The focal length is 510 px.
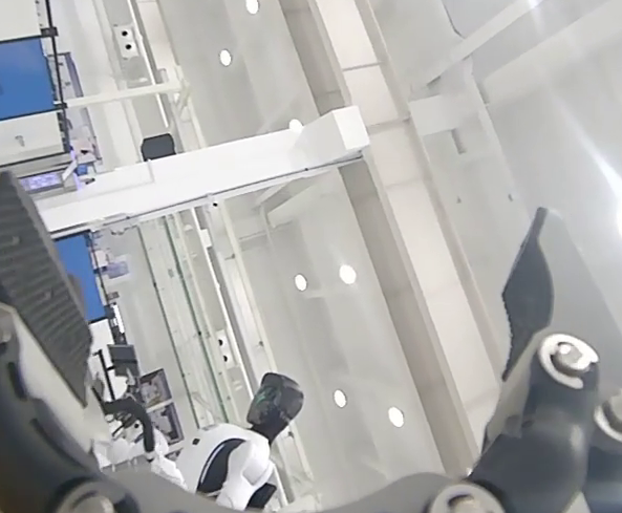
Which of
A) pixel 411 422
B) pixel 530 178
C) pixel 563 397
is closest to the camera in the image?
pixel 563 397

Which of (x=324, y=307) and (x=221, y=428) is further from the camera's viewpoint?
(x=324, y=307)

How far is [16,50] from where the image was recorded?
3338mm

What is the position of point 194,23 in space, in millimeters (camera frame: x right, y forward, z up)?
(-1741, 7089, 3505)

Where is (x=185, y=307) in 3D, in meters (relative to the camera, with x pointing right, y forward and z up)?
(-1.898, 7.686, -0.779)

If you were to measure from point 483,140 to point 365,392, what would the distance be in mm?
3861

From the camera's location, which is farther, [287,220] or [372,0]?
[287,220]

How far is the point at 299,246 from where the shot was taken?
7548 millimetres

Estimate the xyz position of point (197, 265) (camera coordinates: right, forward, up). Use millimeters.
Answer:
(-1731, 7749, -146)

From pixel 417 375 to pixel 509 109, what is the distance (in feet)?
11.006

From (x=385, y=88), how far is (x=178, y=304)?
4395 mm

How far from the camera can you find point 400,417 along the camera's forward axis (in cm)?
686.4

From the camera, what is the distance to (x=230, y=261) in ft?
25.517

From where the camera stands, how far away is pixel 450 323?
18.365 ft

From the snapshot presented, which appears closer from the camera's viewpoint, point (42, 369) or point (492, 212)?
point (42, 369)

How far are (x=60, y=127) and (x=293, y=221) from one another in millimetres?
3650

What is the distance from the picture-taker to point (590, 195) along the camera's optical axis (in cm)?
452.3

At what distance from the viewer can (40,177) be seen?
5474mm

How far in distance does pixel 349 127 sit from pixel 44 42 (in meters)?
3.157

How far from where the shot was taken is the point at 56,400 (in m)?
0.084

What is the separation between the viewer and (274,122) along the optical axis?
6758mm

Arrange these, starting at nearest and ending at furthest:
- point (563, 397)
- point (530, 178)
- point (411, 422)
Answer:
point (563, 397) → point (530, 178) → point (411, 422)

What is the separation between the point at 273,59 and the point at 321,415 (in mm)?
5186
